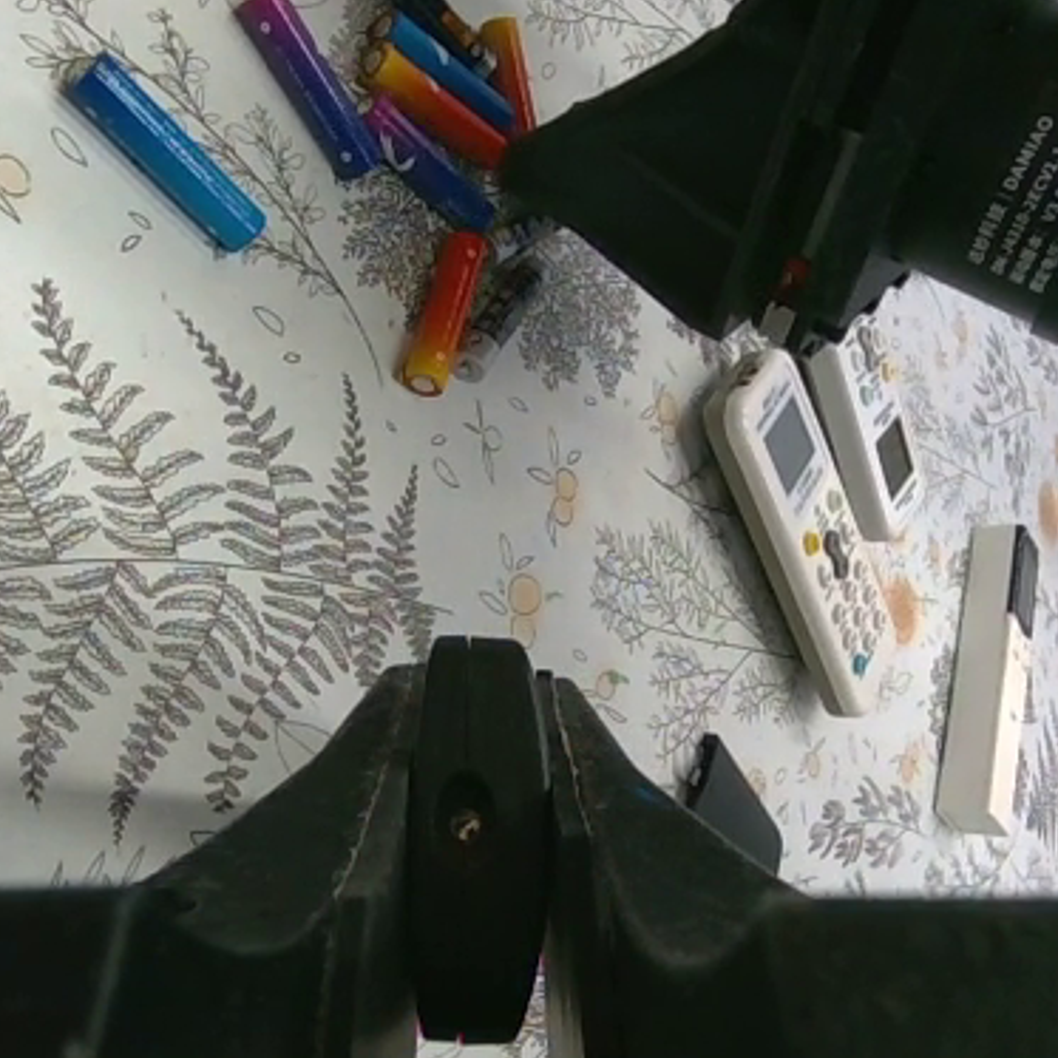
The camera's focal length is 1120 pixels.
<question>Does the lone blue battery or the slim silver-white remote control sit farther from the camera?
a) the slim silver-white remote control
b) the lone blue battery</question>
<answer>a</answer>
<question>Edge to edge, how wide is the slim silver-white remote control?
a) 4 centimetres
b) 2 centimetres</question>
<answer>a</answer>
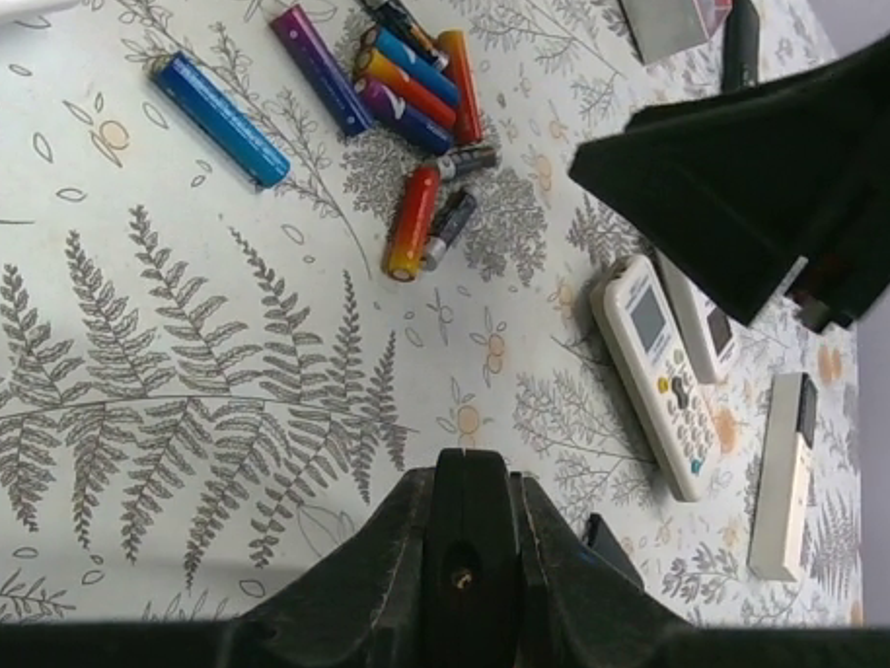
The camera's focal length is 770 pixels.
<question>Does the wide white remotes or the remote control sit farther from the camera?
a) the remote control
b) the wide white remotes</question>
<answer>a</answer>
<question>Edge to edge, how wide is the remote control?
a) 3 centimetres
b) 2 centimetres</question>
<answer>a</answer>
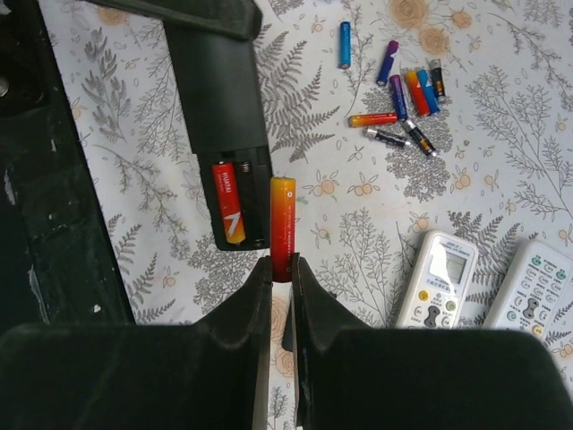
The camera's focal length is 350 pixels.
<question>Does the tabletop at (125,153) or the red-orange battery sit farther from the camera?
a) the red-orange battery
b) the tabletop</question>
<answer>b</answer>
